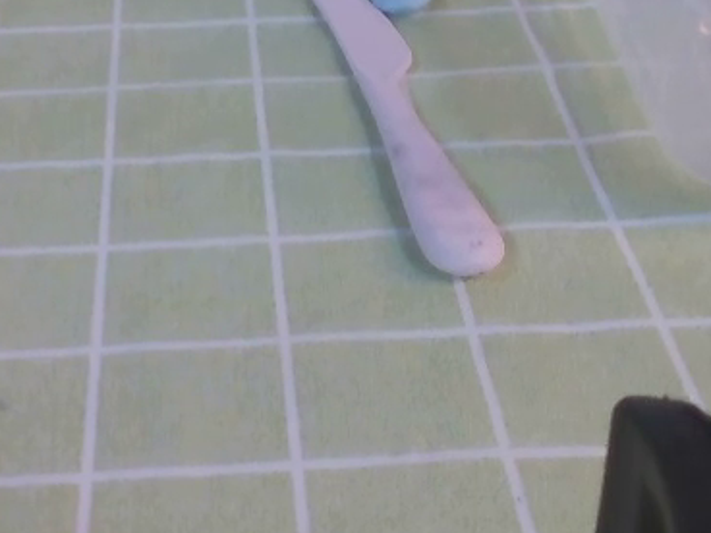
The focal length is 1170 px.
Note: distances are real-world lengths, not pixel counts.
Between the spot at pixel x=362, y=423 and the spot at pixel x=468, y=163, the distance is 104 mm.
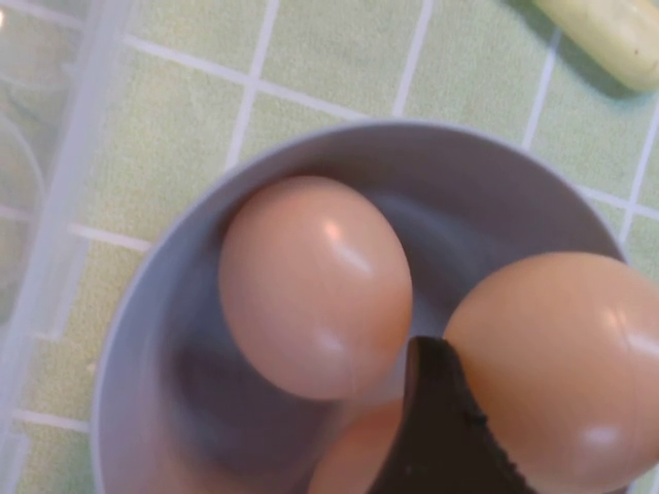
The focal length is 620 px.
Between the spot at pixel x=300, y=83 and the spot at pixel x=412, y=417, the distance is 107 mm.
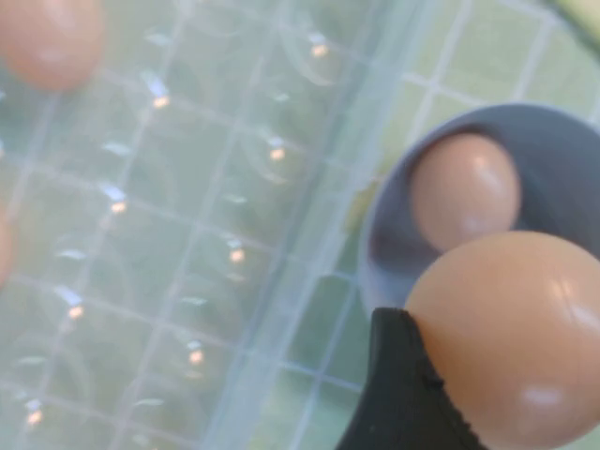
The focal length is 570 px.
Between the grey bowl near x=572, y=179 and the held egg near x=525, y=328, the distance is 171 mm.
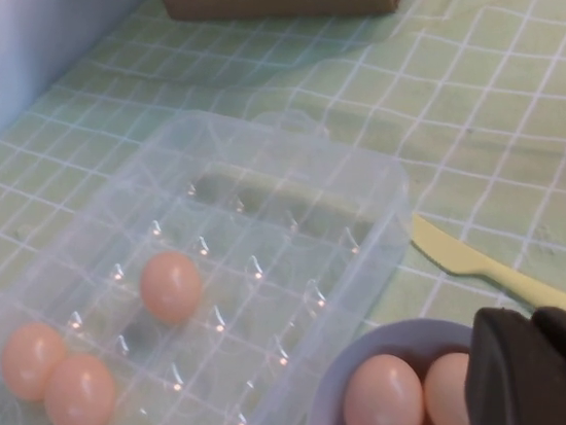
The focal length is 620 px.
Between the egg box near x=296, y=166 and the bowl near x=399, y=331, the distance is 191 mm.
